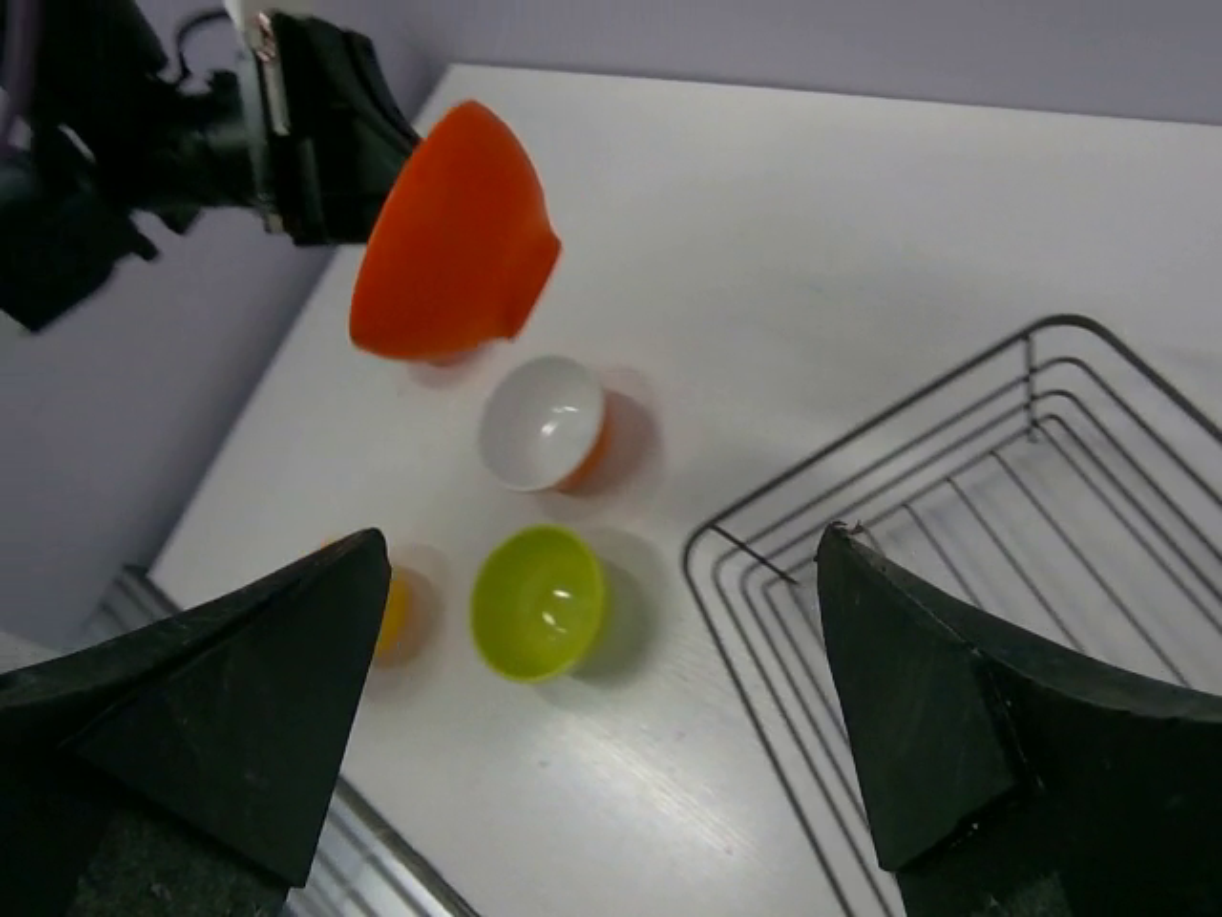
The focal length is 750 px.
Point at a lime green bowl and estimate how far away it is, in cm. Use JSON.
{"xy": [541, 591], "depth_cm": 56.9}
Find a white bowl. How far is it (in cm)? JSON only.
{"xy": [541, 428], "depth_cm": 63.9}
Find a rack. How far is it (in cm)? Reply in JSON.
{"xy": [1045, 482], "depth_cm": 45.5}
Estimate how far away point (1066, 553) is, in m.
0.437
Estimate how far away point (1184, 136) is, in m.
0.490
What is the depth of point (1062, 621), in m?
0.425
